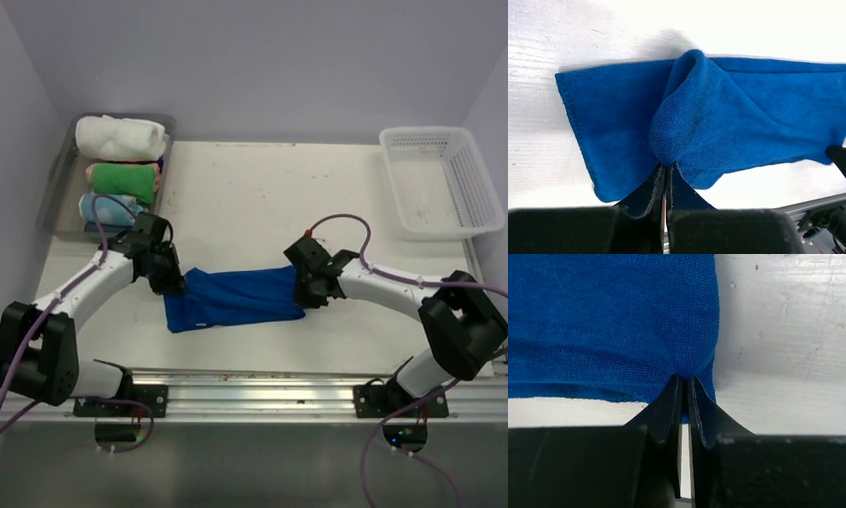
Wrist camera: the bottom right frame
remaining gripper advance to the cloth at (586,283) in centimetres? Tell me briefly.
3.1 centimeters in the pointing direction.

teleop check: sideways distance from claw to the cloth at (586,283) in centimetres? Tell me briefly.
Estimate: 5.0 centimeters left.

